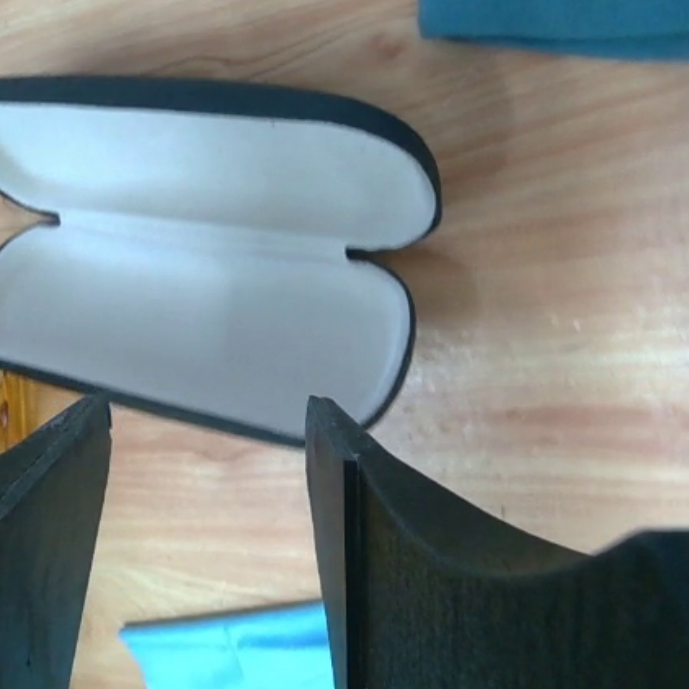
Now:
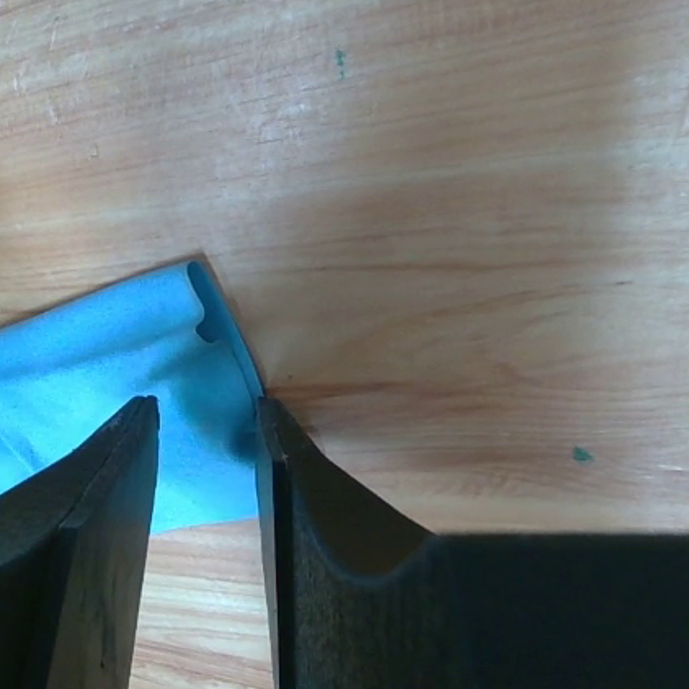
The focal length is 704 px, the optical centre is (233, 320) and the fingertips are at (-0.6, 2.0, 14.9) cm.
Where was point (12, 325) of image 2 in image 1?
[270, 610]
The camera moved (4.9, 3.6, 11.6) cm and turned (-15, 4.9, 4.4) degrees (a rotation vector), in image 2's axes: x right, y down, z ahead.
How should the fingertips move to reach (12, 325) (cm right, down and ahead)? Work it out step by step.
In image 1: (270, 610)
Lens distortion: small
Without the rotation = (270, 610) rotated by (15, -4.9, -4.4) degrees = (223, 410)
Parallax in x = 223 − 12 = 211 px
Pixels from centre = 223 − 233 = -10 px
Depth = (focal length × move right − pixels from centre × move ahead) ÷ parallax = (704 × 4.9 − (-10) × 11.6) ÷ 211 = (3449.6 − (-116)) ÷ 211 = 3565.6 ÷ 211 = 16.9 cm
Right of the camera = (x − centre x) × depth ÷ focal length = (12 − 233) × 16.9 ÷ 704 = -5.3 cm
Down from the camera = (y − centre y) × depth ÷ focal length = (325 − 320) × 16.9 ÷ 704 = 0.1 cm
Offset = (right, down, depth) − fingertips = (-5.3, 0.1, 16.9) − (-0.6, 2.0, 14.9) = (-4.7, -1.9, 2.0) cm
Would closing now pinch that exact spot? no
